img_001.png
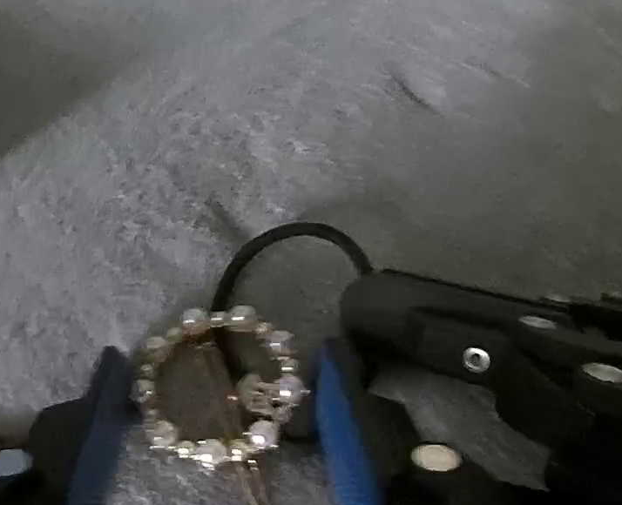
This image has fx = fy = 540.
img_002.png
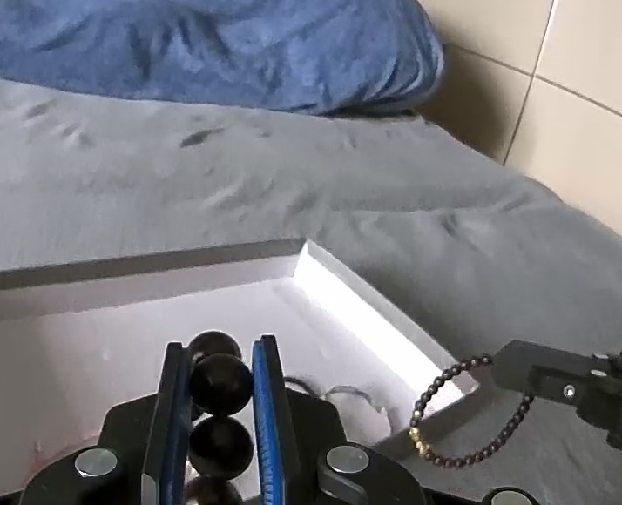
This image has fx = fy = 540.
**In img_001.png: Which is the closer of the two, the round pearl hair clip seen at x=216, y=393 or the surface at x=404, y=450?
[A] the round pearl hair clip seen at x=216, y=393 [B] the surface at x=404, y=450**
B

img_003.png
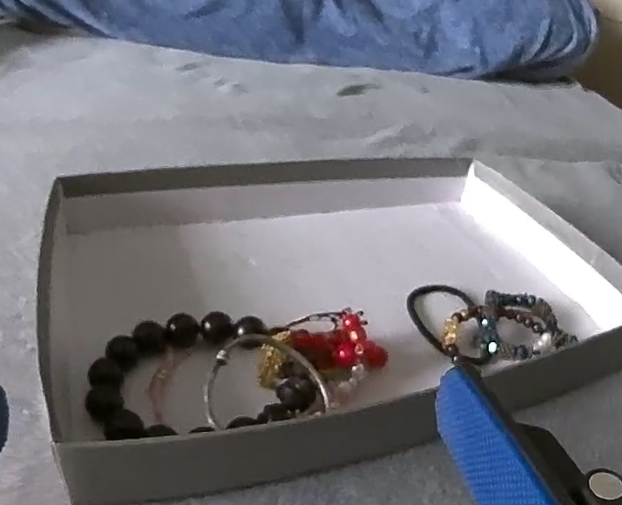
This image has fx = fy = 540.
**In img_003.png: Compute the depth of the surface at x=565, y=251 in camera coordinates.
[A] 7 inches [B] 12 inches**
B

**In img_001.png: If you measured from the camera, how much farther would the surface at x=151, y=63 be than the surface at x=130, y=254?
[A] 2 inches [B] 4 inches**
A

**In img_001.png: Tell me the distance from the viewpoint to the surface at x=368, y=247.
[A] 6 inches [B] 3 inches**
A

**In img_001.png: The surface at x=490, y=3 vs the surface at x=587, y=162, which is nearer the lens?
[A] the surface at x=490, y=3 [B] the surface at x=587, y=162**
B

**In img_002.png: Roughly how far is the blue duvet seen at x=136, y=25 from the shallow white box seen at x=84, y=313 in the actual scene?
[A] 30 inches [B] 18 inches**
A

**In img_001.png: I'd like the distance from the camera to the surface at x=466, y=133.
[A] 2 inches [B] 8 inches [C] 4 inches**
B

